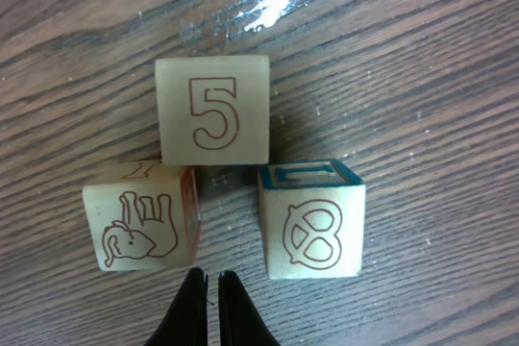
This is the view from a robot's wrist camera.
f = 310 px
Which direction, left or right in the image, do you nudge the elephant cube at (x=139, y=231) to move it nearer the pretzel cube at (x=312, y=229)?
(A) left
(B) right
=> B
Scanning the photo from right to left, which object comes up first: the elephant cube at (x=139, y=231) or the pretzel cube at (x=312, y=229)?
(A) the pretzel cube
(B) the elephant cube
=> A
